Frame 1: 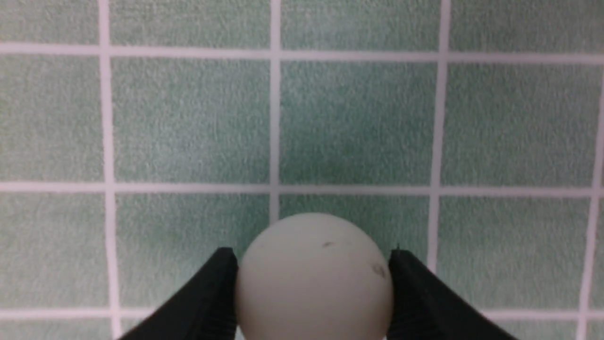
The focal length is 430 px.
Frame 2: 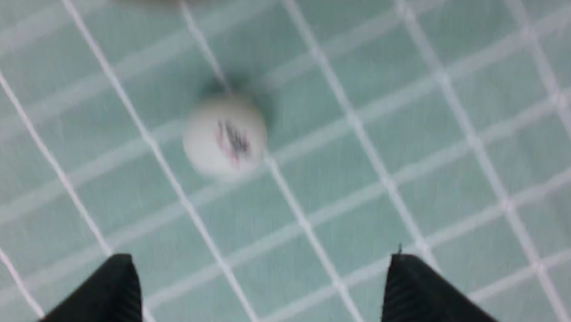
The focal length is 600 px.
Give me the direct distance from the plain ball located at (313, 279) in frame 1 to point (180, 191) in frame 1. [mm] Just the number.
66
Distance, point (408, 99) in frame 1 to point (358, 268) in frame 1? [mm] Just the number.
64
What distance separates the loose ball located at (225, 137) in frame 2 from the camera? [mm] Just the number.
307
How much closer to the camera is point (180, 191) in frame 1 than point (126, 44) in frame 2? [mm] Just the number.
161
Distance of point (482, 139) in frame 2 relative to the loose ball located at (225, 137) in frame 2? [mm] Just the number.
137
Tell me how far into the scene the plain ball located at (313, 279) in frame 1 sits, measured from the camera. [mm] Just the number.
98
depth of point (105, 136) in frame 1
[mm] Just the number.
142
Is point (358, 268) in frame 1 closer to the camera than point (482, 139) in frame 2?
Yes.
